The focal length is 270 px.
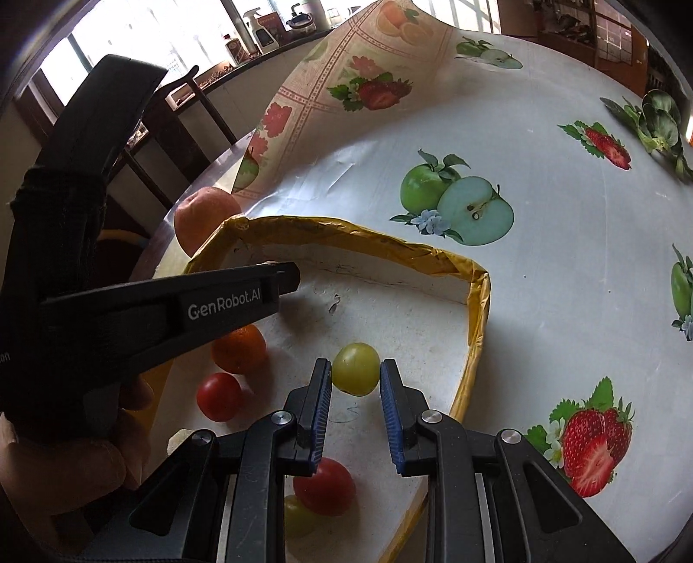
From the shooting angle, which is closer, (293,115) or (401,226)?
(401,226)

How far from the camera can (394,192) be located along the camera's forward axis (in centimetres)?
20.1

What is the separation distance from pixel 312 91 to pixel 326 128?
53 millimetres

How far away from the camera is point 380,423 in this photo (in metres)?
0.132

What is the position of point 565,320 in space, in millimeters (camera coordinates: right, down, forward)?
(132, 14, 127)

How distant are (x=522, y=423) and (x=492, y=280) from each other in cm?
8.9

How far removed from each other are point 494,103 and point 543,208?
13.4cm

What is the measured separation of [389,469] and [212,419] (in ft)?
0.368

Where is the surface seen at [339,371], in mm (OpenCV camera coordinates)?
(-7, 34, 122)

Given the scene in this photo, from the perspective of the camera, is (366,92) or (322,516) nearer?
(322,516)

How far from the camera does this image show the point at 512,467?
5.0cm

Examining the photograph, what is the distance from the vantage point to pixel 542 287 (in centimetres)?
14.0

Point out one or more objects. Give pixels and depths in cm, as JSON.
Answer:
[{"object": "green grape", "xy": [356, 368], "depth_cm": 11.9}]

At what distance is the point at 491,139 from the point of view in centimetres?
17.9

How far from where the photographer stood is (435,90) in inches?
8.41

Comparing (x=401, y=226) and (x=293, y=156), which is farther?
(x=293, y=156)

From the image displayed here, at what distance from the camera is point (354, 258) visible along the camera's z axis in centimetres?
16.6

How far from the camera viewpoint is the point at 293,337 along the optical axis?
17.2 cm
